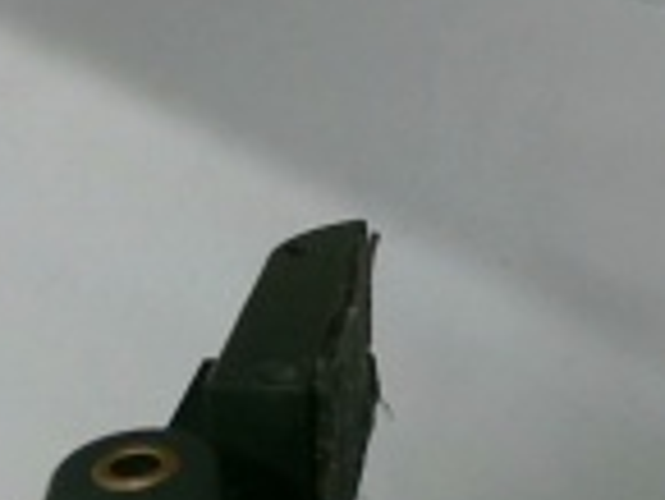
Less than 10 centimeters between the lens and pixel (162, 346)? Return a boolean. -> false
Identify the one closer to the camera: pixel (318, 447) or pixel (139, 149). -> pixel (318, 447)
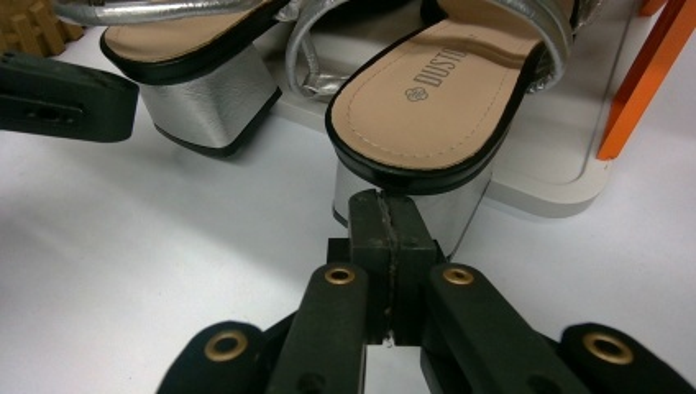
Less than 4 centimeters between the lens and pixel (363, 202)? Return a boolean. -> false
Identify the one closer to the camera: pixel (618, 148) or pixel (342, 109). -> pixel (342, 109)
